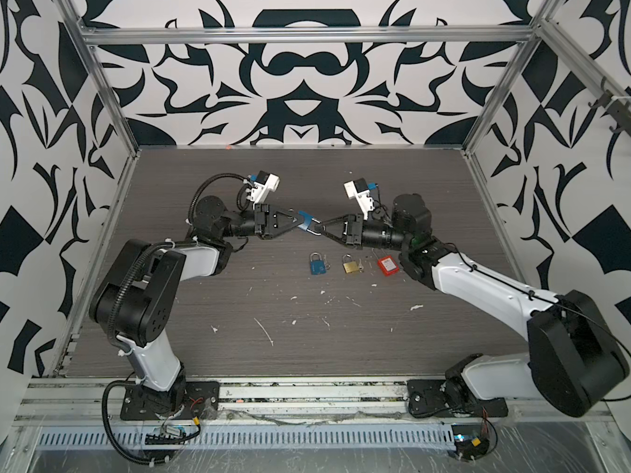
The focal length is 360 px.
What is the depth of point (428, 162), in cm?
125.3
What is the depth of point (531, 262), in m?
0.979
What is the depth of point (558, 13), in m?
0.894
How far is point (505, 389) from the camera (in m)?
0.569
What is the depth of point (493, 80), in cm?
108.8
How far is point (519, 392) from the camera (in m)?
0.543
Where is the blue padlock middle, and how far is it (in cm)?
(318, 266), 95.0 cm
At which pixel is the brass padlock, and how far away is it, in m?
(350, 265), 0.964 m
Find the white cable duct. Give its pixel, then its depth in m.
(394, 435), 0.723 m
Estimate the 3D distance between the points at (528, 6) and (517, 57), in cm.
13.4
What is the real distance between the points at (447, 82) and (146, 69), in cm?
91.1
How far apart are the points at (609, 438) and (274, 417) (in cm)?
68.3
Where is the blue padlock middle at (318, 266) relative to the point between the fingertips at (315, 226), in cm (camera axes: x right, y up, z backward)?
2.3, -12.8, -18.5
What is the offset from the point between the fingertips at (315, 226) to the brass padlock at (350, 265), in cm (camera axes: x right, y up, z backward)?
11.0, -12.9, -19.8
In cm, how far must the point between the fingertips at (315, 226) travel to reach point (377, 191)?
15.1
